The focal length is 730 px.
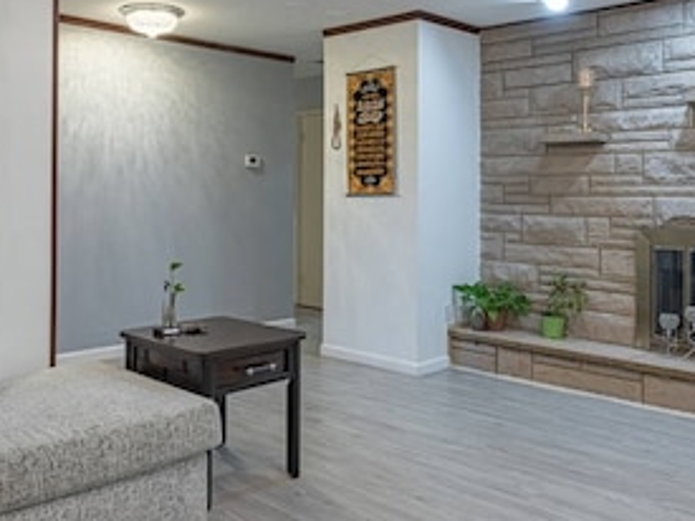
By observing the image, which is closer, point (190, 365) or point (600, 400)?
point (190, 365)

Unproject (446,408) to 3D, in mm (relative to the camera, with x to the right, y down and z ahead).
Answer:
(530, 809, 4340)

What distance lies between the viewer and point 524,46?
517cm

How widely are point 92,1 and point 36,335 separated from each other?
2366 mm

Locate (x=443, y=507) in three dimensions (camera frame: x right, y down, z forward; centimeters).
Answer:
(35, 94, 303)

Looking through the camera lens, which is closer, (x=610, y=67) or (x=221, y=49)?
(x=610, y=67)

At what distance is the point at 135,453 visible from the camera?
232 centimetres

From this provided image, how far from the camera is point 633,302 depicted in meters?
4.86

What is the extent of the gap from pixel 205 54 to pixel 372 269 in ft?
7.25

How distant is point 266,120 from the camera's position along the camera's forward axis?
246 inches

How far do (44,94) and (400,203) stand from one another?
2.68 meters

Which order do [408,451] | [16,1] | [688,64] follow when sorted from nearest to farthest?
1. [16,1]
2. [408,451]
3. [688,64]

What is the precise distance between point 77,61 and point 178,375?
2.94m

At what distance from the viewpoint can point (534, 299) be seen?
5.29 m

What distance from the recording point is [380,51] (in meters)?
4.99

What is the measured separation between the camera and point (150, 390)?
103 inches

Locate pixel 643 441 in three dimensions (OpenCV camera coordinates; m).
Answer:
(1.43, 0.86, 3.92)

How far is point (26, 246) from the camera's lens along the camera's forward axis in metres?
2.93

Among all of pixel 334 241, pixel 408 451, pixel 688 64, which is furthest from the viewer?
pixel 334 241

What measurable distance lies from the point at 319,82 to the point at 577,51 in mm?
2995

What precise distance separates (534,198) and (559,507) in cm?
260

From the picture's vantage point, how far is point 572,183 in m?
5.05

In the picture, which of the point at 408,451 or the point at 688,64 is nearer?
the point at 408,451
